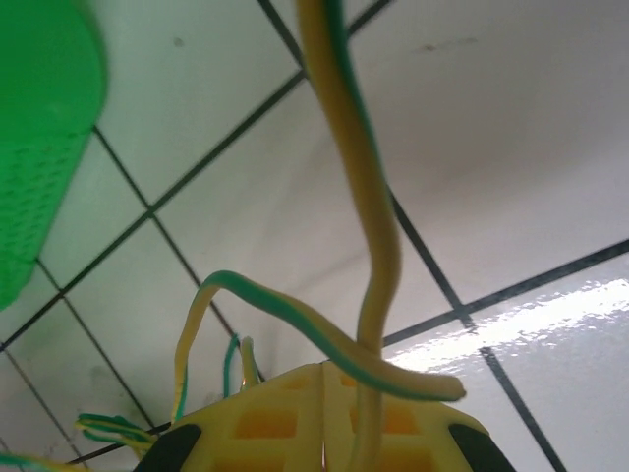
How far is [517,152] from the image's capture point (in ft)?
0.379

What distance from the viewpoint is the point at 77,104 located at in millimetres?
152

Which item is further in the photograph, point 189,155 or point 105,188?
point 105,188

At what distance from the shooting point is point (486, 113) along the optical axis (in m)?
0.116

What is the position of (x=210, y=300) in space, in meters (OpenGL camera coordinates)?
(-0.048, -0.028, -0.181)

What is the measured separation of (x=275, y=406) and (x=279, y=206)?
0.094 metres

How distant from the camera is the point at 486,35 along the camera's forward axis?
4.32 inches

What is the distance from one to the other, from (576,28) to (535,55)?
0.035 feet

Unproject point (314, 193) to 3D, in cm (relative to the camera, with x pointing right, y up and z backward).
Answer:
(0.0, 1.8, -14.5)

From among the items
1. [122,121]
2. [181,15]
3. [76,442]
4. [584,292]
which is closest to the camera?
[584,292]

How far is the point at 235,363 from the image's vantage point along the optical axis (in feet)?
0.621

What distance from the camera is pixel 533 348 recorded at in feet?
0.431

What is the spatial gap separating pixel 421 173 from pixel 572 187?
0.144ft

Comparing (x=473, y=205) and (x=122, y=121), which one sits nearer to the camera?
(x=473, y=205)

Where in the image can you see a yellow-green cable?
(366, 197)

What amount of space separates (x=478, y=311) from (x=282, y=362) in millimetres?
89

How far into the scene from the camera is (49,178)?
0.166 meters

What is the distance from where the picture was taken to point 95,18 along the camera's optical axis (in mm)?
160
